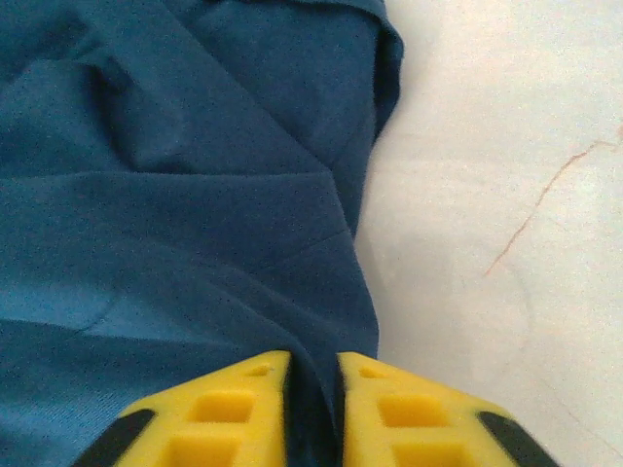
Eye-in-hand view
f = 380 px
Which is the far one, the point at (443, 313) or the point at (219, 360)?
point at (443, 313)
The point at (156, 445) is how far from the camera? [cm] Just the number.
5.5
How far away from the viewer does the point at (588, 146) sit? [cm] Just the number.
16.1
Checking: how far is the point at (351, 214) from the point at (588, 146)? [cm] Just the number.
10.4
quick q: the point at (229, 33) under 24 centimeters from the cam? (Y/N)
Y
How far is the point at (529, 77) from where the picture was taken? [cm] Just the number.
16.8
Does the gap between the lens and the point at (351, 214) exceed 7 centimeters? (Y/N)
Y
